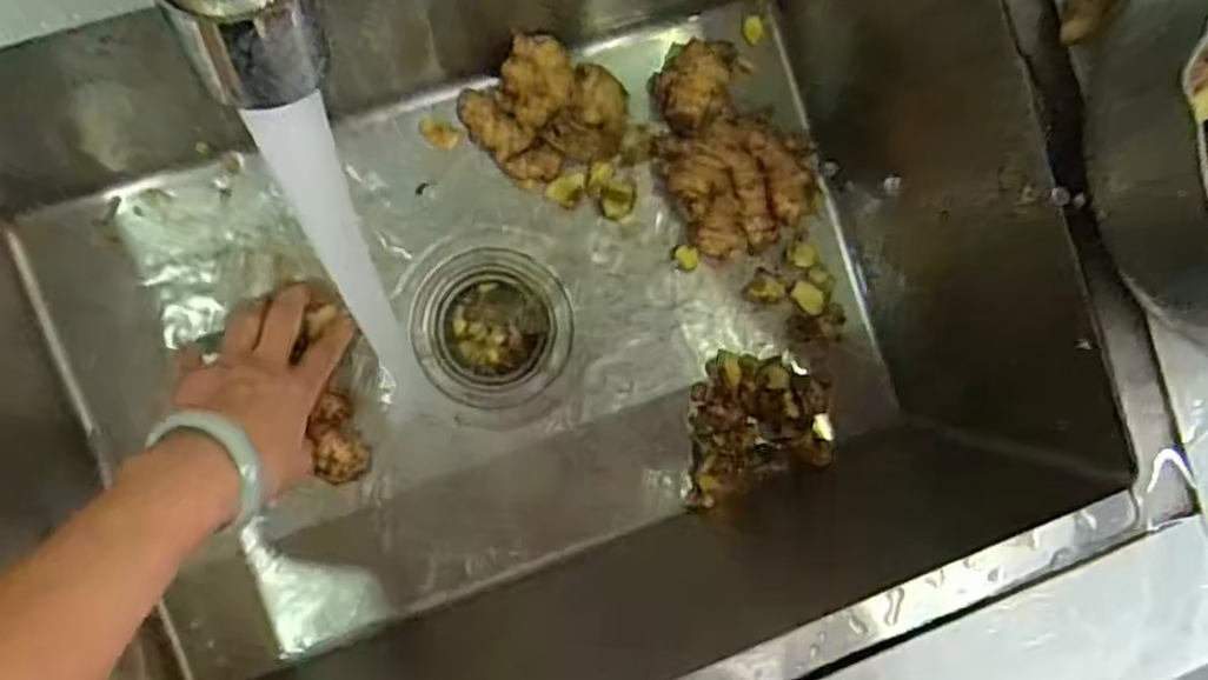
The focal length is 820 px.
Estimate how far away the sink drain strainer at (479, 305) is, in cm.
59.1
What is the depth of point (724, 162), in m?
0.559
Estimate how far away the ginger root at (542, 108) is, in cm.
54.8
